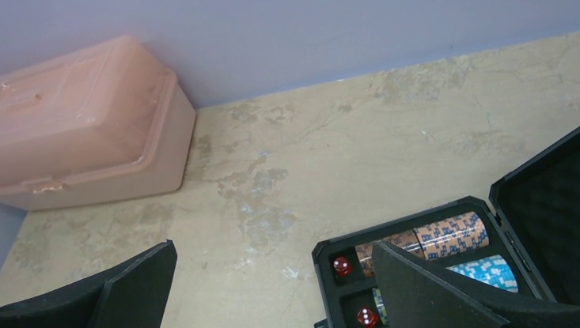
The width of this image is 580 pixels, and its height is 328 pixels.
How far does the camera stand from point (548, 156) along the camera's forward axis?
343 mm

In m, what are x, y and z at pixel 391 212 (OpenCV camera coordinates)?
(0.138, 0.066, 0.476)

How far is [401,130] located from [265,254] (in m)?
0.28

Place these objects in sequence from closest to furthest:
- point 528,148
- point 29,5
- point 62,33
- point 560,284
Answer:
1. point 560,284
2. point 528,148
3. point 29,5
4. point 62,33

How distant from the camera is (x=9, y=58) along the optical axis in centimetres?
61.0

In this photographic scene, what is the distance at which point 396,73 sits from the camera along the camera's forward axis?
59.8cm

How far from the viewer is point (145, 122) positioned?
0.53m

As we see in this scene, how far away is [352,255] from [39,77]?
591mm

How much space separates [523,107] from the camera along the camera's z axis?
0.49m

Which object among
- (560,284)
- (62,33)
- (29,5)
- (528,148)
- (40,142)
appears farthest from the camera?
(62,33)

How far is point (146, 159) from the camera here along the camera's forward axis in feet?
1.73

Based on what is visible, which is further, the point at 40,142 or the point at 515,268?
the point at 40,142

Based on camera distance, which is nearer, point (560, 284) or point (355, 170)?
point (560, 284)

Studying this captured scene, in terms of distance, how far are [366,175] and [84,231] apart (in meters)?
0.54

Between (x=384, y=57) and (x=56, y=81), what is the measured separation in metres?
0.55

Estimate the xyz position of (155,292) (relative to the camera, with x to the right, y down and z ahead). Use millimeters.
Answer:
(-47, 45, 118)

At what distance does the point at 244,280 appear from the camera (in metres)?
0.49

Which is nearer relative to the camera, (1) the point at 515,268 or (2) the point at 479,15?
(1) the point at 515,268

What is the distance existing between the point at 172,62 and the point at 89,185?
0.26m

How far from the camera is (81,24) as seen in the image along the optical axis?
1.804 feet

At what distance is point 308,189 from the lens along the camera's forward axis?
21.10 inches

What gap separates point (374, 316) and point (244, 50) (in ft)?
1.49

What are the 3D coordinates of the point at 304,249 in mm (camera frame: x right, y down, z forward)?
(20, 121, 489)
